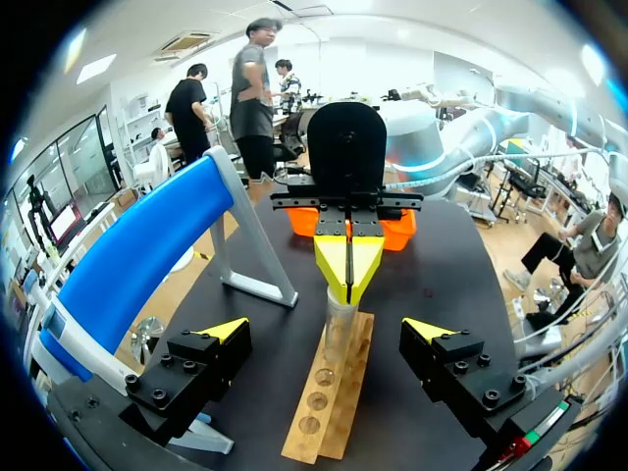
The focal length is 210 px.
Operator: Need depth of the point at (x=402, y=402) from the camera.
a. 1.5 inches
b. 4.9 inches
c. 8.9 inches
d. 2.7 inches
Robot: c
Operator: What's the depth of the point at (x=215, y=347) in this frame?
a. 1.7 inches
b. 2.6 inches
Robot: b
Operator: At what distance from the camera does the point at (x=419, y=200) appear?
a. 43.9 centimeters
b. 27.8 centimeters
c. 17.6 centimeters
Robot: c
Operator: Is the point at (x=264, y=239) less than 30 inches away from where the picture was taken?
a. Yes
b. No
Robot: a
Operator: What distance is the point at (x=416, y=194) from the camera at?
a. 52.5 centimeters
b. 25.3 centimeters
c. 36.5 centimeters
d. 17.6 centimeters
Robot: d
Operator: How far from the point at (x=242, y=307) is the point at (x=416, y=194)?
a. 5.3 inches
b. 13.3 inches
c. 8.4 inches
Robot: b
